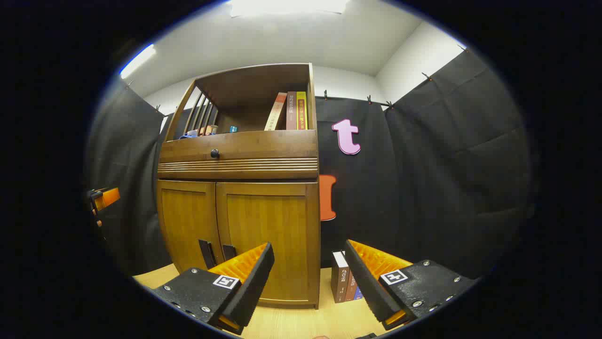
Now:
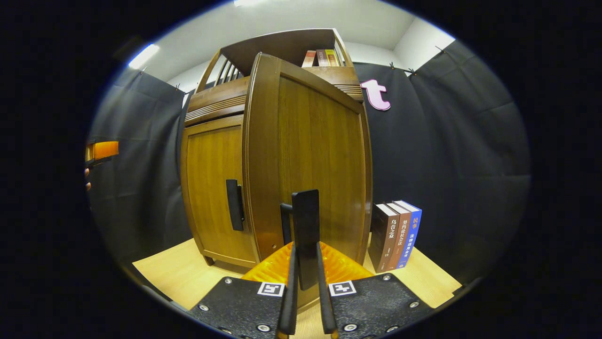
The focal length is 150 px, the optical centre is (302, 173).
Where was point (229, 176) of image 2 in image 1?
[200, 234]
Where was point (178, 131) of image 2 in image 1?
[155, 159]
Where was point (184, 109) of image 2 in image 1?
[161, 135]
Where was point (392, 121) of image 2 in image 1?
[360, 165]
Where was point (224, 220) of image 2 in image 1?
[199, 260]
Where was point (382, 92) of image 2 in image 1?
[353, 133]
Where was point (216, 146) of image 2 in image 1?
[186, 205]
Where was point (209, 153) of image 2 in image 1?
[181, 210]
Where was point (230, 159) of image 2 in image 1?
[198, 220]
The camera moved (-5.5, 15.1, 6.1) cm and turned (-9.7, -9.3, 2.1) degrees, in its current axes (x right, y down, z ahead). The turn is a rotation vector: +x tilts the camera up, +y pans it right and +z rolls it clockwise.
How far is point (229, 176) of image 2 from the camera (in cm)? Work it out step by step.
Match in image 1: (200, 234)
Lens distortion: too large to triangulate
Depth by eye ≈ 37.7 cm
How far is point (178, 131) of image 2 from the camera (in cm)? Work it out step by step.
Match in image 1: (155, 159)
Lens distortion: too large to triangulate
Depth by eye ≈ 87.5 cm
